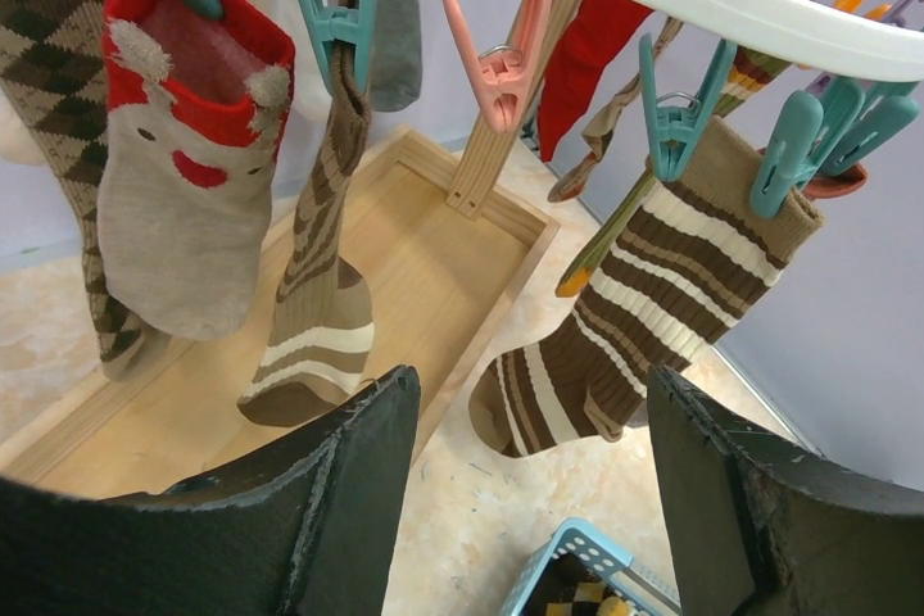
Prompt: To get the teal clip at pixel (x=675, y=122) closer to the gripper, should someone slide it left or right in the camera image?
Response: left

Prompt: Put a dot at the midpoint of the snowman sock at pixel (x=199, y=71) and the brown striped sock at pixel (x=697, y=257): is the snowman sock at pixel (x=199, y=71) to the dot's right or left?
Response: left

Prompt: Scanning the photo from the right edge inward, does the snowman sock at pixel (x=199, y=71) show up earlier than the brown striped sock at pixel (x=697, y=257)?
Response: no

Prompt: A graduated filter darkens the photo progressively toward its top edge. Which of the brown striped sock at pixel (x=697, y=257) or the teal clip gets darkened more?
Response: the teal clip

